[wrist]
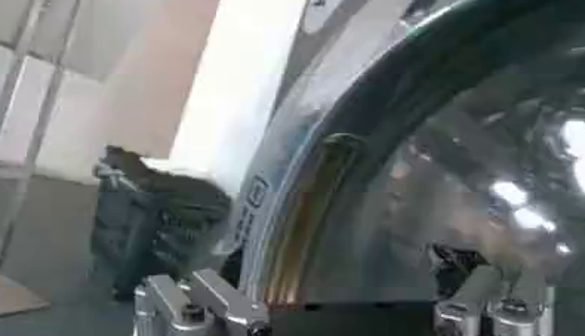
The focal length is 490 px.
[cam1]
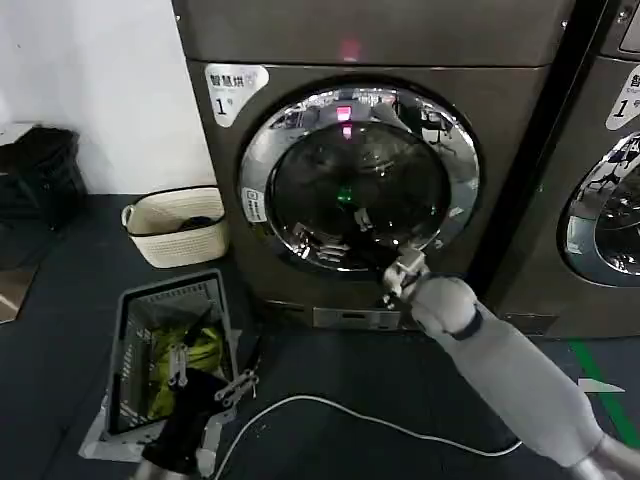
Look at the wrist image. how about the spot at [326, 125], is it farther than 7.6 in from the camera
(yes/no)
Yes.
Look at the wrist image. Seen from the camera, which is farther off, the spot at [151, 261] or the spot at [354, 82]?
The spot at [151, 261].
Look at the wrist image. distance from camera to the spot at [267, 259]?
Roughly 14.2 in.
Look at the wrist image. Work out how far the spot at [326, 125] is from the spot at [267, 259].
Roughly 4.4 in.
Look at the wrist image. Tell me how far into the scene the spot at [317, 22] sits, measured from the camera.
Roughly 16.3 in.
